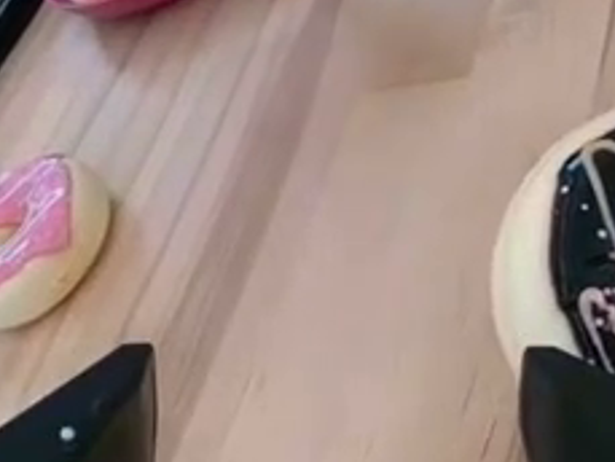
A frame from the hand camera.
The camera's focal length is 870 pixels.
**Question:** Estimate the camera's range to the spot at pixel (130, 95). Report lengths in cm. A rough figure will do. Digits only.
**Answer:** 44

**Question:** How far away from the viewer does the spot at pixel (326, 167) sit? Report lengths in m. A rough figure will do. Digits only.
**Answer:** 0.33

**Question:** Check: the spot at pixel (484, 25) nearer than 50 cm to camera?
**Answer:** yes

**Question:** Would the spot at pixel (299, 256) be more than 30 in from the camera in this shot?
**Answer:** no

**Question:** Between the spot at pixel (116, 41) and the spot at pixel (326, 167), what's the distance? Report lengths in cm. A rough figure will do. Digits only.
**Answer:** 21

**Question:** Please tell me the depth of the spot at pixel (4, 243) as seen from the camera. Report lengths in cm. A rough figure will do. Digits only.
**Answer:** 36

